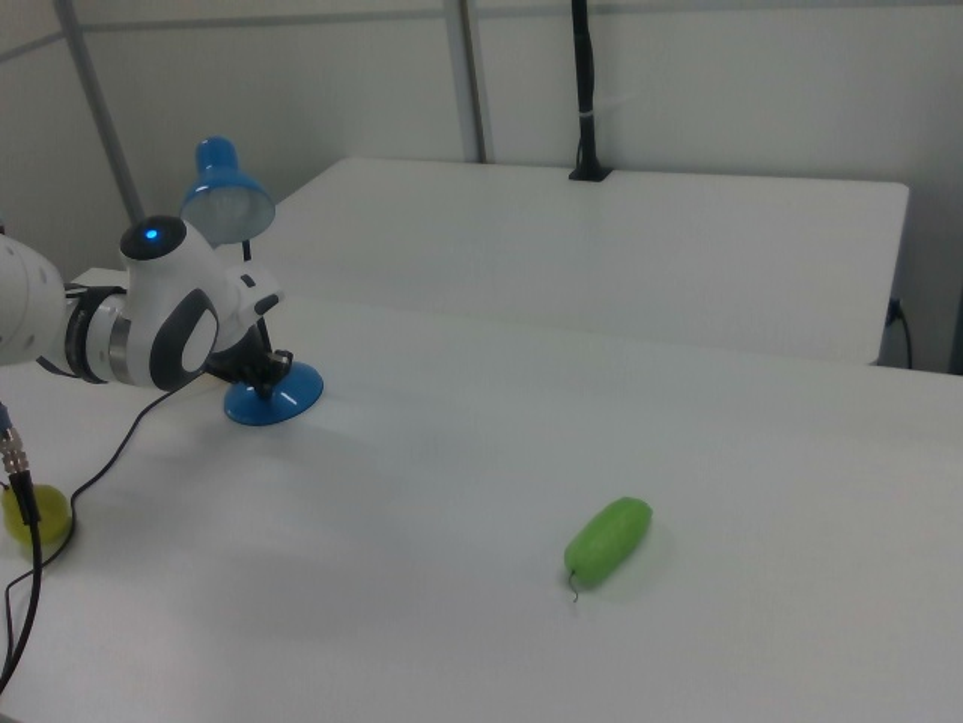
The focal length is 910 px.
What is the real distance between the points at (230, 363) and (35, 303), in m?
0.40
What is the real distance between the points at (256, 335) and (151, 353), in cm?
21.1
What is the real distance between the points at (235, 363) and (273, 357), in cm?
5.9
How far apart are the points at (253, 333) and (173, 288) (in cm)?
18.2
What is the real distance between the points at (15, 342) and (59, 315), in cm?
4.6
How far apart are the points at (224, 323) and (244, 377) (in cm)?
16.4
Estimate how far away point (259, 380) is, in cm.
119.4
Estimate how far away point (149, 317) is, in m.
0.94
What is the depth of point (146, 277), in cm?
93.8
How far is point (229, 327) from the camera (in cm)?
105.9
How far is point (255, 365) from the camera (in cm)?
116.9
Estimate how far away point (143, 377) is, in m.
0.94
